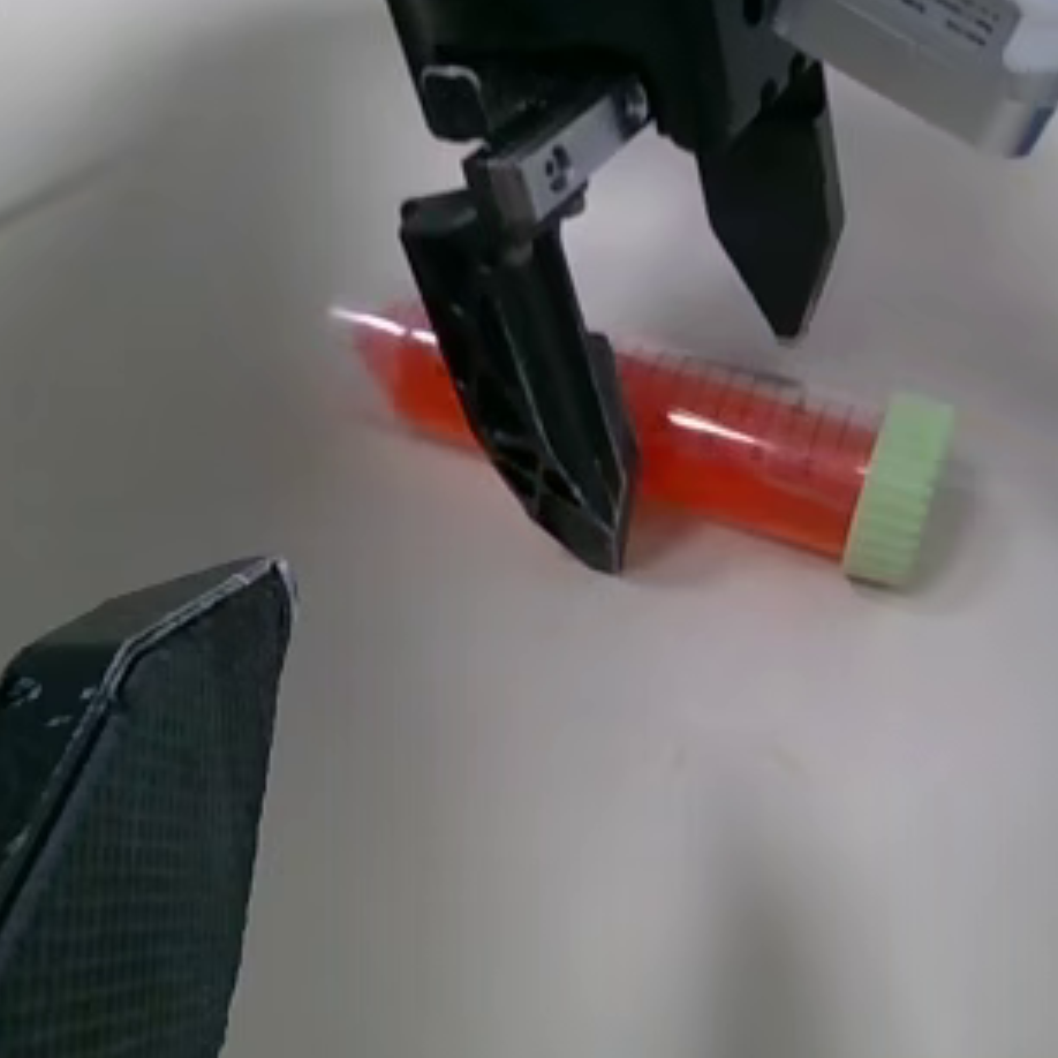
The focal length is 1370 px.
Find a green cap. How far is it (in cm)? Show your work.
Position in the image: (907, 461)
Opposite edges: (873, 581), (924, 397)
Size in pixels = √((924 - 873)² + (581 - 397)²) = 191 px
Real size ≈ 3.4 cm
Depth = focal length × real size / size in pixels = 1370 × 3.4 / 191 = 24.4 cm
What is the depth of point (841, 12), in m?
0.19
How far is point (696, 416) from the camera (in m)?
0.24
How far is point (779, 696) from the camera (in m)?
0.22
